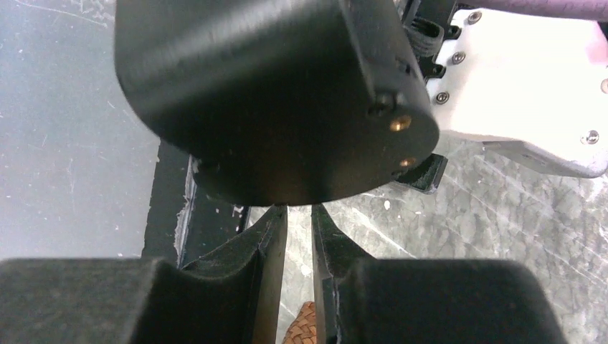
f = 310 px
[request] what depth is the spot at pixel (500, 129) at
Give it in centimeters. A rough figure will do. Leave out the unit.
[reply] 12
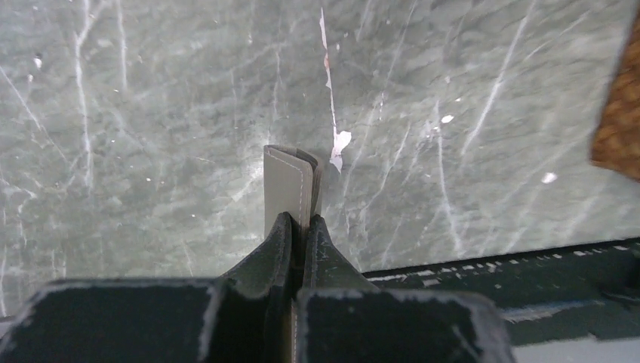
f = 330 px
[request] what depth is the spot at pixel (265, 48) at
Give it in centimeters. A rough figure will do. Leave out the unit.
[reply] 22
